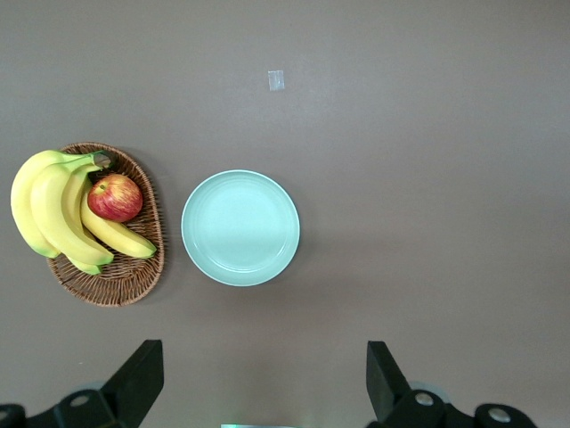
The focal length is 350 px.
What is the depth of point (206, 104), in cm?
56.4
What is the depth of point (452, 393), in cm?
64.7
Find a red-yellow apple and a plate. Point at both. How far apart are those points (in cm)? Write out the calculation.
Red-yellow apple: at (116, 196), depth ~ 52.3 cm
Plate: at (240, 218), depth ~ 59.1 cm
Offset across the image ~ 18.4 cm
Depth offset = 59.1 - 52.3 = 6.8 cm
Total distance = sqrt(offset across the image**2 + depth offset**2) = sqrt(18.4**2 + 6.8**2) = 19.6 cm
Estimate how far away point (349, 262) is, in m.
0.61
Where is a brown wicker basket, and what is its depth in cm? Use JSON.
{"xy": [129, 278], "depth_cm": 61.3}
